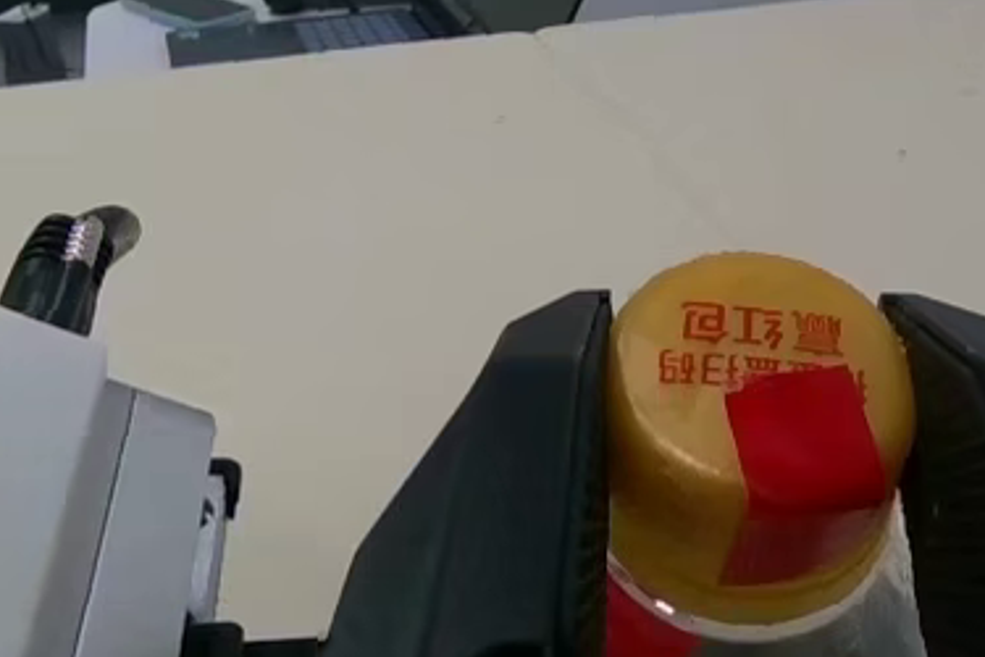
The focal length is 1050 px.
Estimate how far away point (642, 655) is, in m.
0.094
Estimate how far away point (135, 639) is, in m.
0.097
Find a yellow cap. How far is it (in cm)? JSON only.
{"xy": [749, 482], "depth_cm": 7.7}
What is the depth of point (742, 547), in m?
0.081
